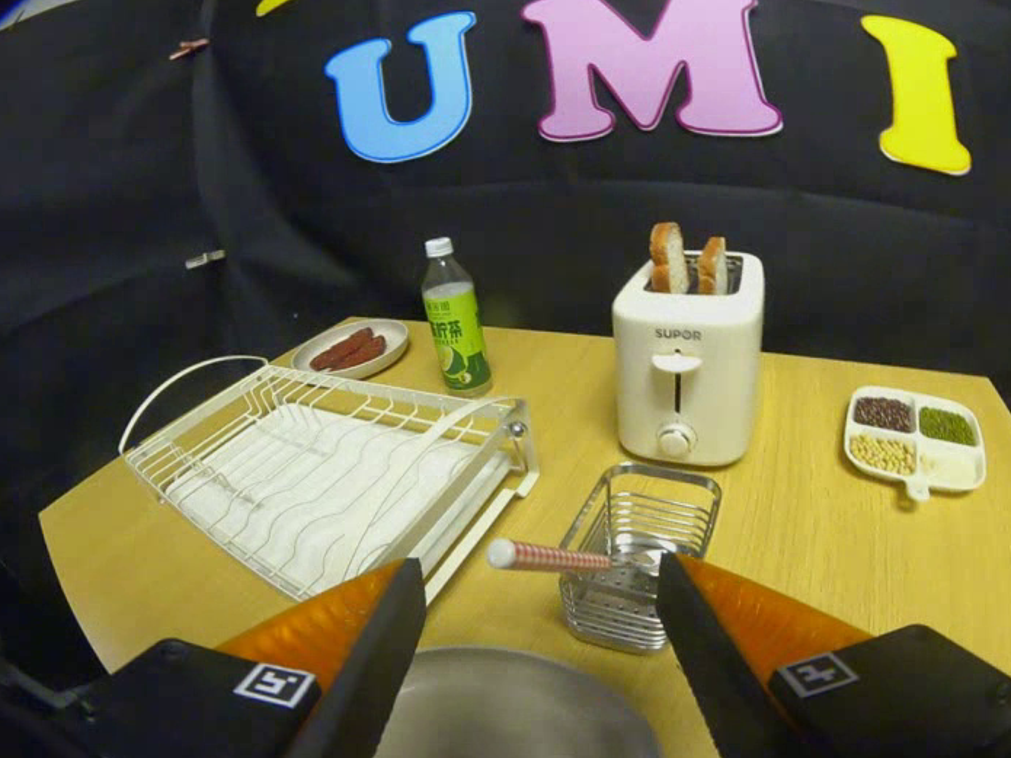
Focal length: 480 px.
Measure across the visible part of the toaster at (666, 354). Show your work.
Physical size ≈ 11.4 cm
Endpoints: (617, 352), (758, 360)
Size in the image = √((758 − 617)² + (360 − 352)²) = 141 px
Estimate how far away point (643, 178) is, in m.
0.61
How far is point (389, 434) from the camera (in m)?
0.50
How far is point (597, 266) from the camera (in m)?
0.71
